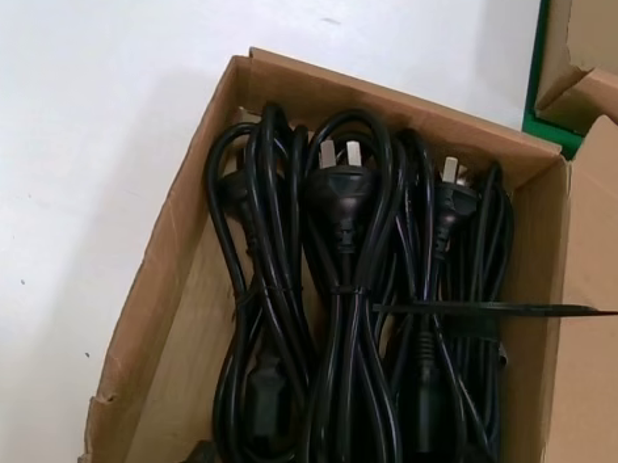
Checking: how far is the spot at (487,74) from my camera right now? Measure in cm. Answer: Roughly 35.4 centimeters
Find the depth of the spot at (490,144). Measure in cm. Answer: Roughly 28.4 centimeters
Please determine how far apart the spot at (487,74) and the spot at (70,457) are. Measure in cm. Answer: Roughly 34.2 centimeters
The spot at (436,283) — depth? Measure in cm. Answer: Roughly 27.3 centimeters
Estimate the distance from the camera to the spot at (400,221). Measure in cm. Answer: Roughly 27.0 centimeters
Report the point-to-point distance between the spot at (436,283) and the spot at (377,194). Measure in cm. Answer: Roughly 6.1 centimeters
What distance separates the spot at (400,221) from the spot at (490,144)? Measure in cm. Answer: Roughly 6.8 centimeters
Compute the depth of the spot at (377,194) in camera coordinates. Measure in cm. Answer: Roughly 25.1 centimeters
